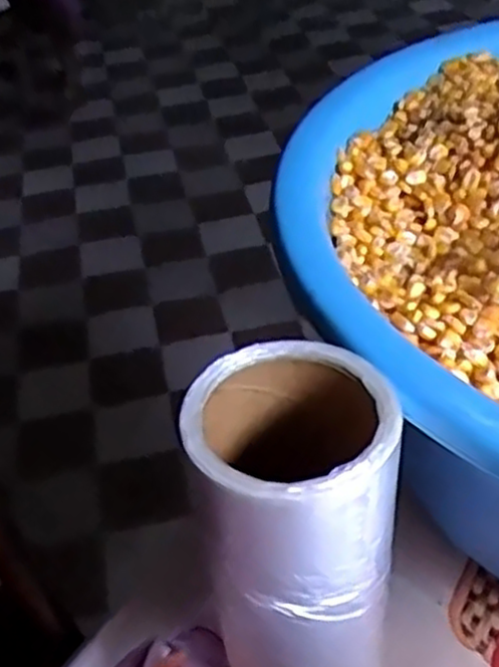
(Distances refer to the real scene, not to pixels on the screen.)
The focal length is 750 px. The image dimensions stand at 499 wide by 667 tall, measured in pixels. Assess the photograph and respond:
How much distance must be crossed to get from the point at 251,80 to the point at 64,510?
1607 mm

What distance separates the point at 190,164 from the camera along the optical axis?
6.484ft

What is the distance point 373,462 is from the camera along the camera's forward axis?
0.795ft

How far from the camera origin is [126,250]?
1.720m

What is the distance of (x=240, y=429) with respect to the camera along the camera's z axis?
298mm

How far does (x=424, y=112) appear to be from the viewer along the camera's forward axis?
0.482 metres

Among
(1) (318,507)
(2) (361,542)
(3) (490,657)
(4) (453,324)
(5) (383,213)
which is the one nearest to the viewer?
(1) (318,507)

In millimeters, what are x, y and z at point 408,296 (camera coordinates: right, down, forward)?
(72, -16, 349)

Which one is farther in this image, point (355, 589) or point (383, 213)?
point (383, 213)

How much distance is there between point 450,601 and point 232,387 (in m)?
0.192

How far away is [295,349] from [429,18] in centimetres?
39.5

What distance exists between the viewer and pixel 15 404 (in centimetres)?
131.9

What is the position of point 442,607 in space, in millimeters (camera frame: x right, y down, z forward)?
(100, 142, 385)

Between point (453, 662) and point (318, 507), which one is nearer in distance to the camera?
point (318, 507)

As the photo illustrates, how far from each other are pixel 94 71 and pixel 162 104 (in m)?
0.527

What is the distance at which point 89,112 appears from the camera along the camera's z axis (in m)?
2.355

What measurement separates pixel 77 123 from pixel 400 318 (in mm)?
2154

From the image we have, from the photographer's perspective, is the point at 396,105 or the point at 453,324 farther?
the point at 396,105

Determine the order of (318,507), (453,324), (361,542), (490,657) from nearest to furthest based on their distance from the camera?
1. (318,507)
2. (361,542)
3. (453,324)
4. (490,657)

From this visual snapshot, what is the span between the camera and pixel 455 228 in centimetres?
41.2

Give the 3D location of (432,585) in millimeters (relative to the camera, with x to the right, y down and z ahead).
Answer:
(97, 133, 395)

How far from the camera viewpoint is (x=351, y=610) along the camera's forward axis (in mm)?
282

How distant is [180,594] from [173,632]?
0.020 metres
